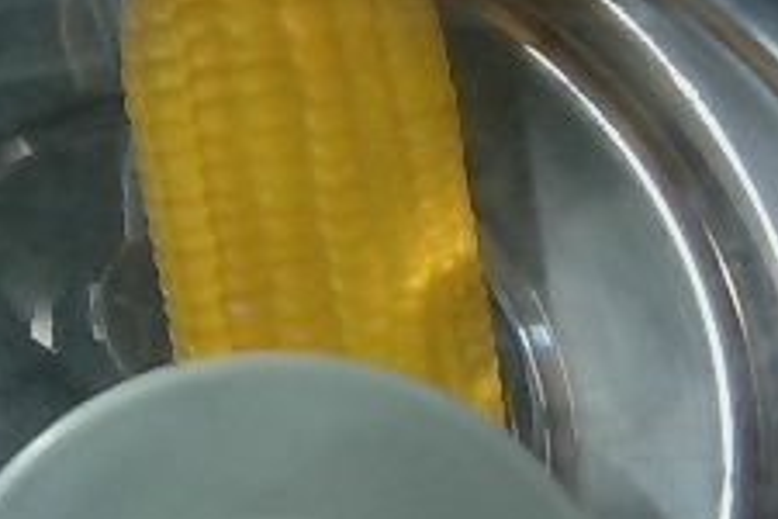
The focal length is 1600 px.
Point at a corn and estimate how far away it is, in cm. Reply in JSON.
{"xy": [292, 98], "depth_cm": 22.7}
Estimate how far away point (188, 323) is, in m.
0.238
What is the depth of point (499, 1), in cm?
25.4
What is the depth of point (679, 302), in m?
0.273
